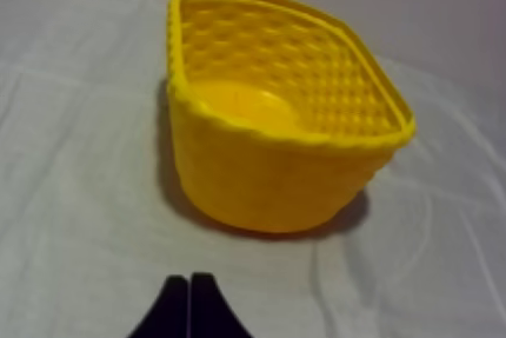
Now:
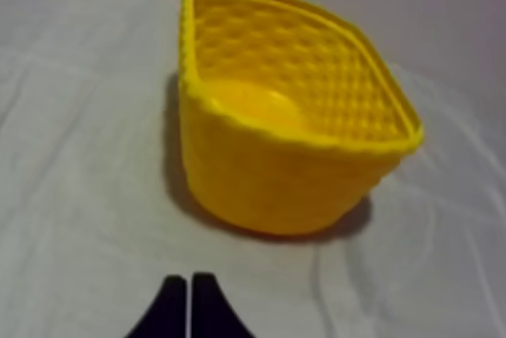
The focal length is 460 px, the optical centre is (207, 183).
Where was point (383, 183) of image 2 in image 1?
[377, 177]
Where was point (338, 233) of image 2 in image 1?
[335, 229]
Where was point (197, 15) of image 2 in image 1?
[183, 19]
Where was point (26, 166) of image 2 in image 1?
[21, 177]
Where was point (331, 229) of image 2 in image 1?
[328, 225]
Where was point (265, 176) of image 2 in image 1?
[258, 175]
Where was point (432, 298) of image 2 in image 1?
[433, 290]
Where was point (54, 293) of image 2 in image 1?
[53, 302]
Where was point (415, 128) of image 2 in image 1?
[407, 121]
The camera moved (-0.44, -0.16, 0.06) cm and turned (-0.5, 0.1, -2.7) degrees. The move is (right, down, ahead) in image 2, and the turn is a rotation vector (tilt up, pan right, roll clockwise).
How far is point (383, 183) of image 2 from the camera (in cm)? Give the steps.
Same point in image 1: (377, 177)
Lens distortion: too large to triangulate
Estimated depth ≈ 41.3 cm
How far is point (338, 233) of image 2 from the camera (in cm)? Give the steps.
Same point in image 1: (335, 229)
Lens distortion: small
With the camera's turn undone = (335, 229) rotated by (0.5, -0.1, 2.7) degrees = (332, 231)
Disparity in x = 332 - 338 = -6 px, too small to triangulate
Estimated depth ≈ 35.7 cm
